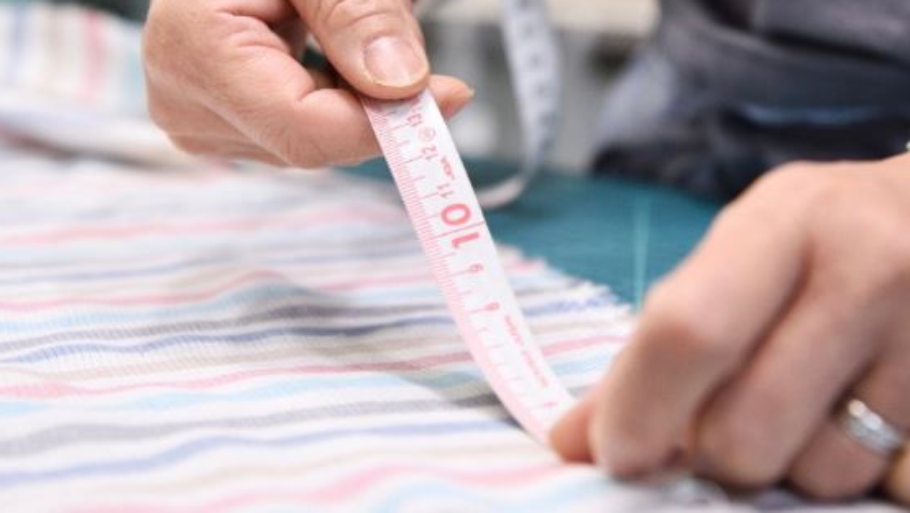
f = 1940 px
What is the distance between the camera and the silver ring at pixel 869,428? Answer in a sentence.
It's roughly 42.4 centimeters from the lens.

